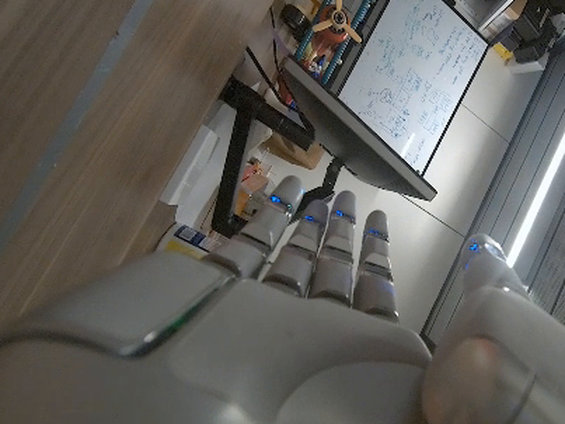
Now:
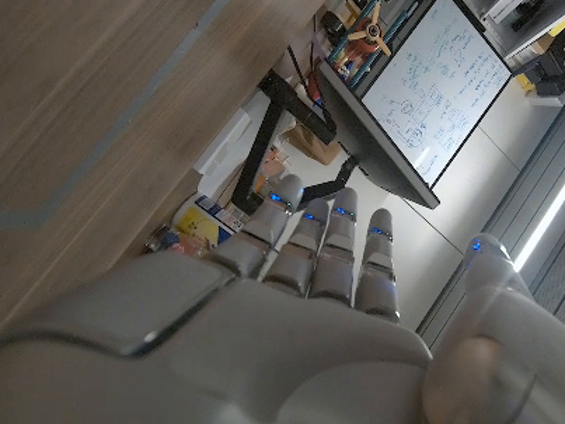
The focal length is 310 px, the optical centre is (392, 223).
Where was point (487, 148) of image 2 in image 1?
[473, 124]
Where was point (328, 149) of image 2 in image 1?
[311, 153]
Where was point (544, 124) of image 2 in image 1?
[527, 91]
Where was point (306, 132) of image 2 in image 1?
[284, 139]
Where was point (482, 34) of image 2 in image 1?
[453, 7]
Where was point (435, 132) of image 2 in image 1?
[419, 117]
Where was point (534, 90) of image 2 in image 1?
[513, 58]
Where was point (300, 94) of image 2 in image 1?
[270, 100]
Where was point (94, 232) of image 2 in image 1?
[49, 297]
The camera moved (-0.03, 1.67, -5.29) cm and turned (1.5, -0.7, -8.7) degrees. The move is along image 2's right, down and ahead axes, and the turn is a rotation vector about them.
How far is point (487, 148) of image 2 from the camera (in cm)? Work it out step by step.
In image 1: (473, 124)
Lens distortion: small, but non-square pixels can throw off triangulation
Depth by eye ≈ 264.4 cm
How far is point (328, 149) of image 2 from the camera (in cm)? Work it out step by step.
In image 1: (311, 153)
Lens distortion: small, but non-square pixels can throw off triangulation
Depth by eye ≈ 182.4 cm
